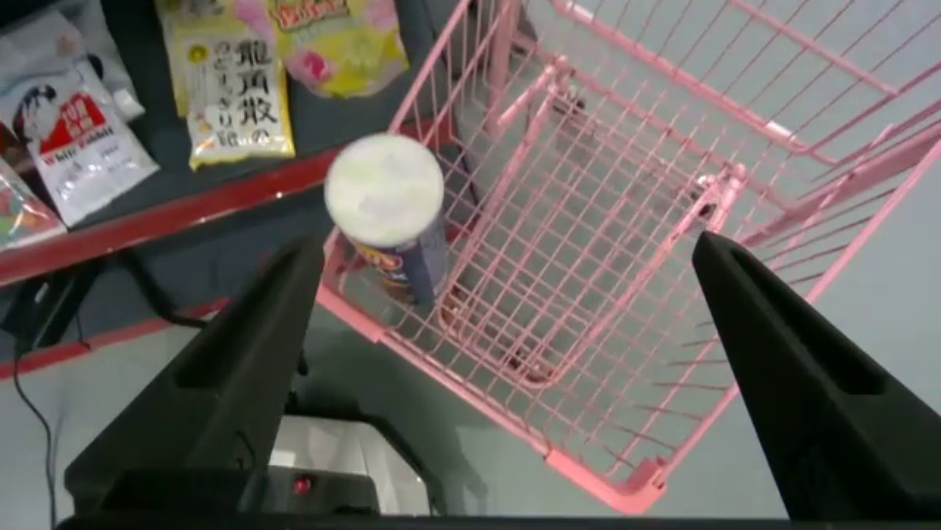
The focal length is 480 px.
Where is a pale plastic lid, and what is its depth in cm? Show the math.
Pixel: (384, 189)
Edge pixels: (325, 190), (443, 190)
Size in pixels = 443 - 325 = 118 px
Actual size ≈ 6.5 cm
Distance from the camera = focal length * actual size / size in pixels = 480 * 6.5 / 118 = 26.4 cm
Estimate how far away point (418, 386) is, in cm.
106.5
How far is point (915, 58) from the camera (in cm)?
111.5
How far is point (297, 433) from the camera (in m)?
0.83
